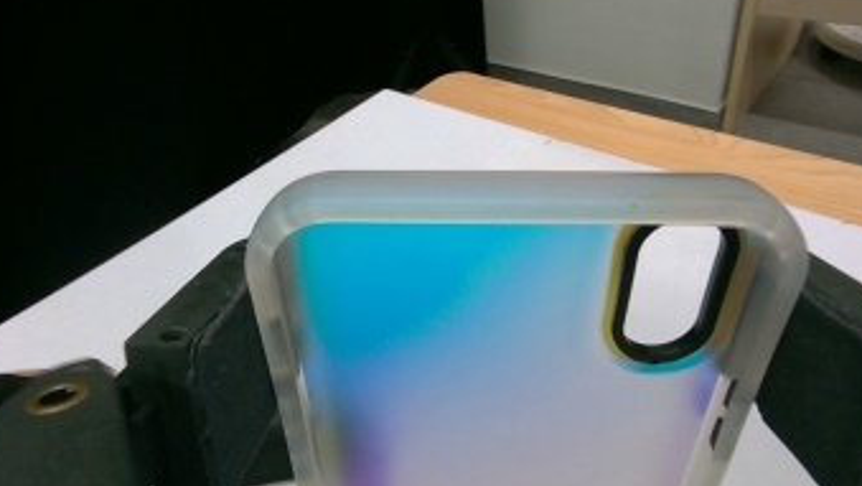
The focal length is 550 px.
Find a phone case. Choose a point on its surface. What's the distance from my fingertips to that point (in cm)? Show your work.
Where the fingertips would meet: at (502, 257), depth ≈ 11.2 cm
Phone case: at (489, 413), depth ≈ 8.2 cm
Forward = object depth − fingertip depth = 8.2 − 11.2 = -3.0 cm
Right of the fingertips ≈ -0.4 cm
Down from the fingertips ≈ 2.1 cm
Total distance = √(forward² + right² + down²) = √((-3.0)² + (-0.4)² + 2.1²) = 3.7 cm
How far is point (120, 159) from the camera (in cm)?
110.5
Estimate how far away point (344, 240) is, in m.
0.067
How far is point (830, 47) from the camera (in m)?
1.728
